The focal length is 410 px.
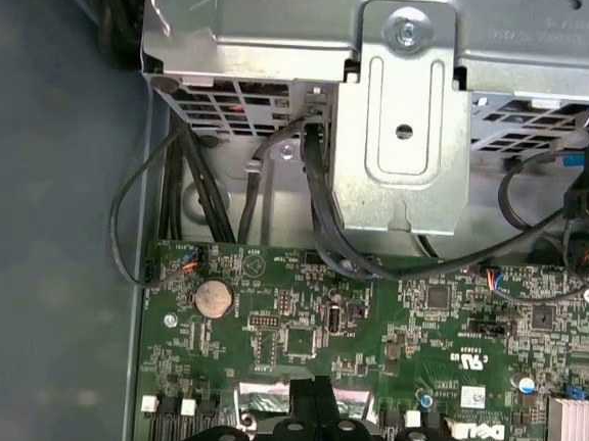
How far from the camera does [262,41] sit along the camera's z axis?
5.83 inches

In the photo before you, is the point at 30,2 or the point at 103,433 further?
the point at 103,433

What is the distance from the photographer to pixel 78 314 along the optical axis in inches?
6.37

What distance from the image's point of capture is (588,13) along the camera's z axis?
0.485 feet

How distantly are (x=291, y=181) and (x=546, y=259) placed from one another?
0.507 ft

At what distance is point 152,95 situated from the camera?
222 mm

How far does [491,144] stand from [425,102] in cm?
9.4

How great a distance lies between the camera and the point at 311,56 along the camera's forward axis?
0.149 m

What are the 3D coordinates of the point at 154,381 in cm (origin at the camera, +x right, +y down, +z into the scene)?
(-7.7, 8.9, 22.0)

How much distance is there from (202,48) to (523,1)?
0.117 metres

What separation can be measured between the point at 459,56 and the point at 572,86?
0.043 metres

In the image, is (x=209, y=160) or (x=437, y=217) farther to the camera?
(x=209, y=160)

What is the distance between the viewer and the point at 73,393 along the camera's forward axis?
0.160 meters

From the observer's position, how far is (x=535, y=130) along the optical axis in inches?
7.49

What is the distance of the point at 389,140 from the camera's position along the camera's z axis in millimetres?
145

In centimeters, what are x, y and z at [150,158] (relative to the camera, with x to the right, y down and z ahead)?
(-7.2, -3.1, 20.4)

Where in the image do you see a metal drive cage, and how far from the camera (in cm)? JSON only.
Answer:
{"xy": [404, 112], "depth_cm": 14.6}

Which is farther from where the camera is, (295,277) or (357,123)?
(295,277)
